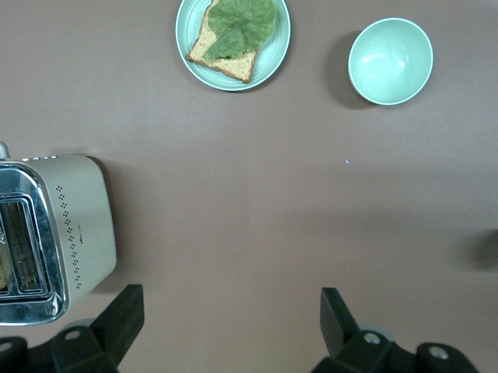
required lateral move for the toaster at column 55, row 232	left
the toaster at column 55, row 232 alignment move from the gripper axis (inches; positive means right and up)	-10.9, -1.0
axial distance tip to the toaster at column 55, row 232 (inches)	10.7
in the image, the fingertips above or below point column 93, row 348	above
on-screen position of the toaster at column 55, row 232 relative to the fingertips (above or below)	above
